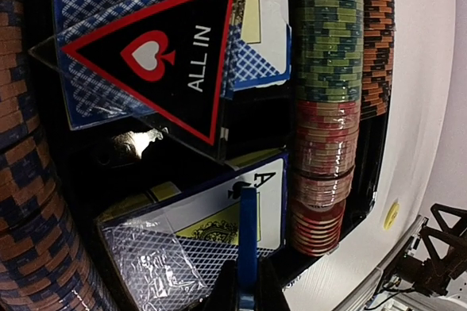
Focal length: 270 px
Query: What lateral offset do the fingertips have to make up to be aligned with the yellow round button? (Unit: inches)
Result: 9.7in to the right
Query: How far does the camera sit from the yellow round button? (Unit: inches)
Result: 15.4in
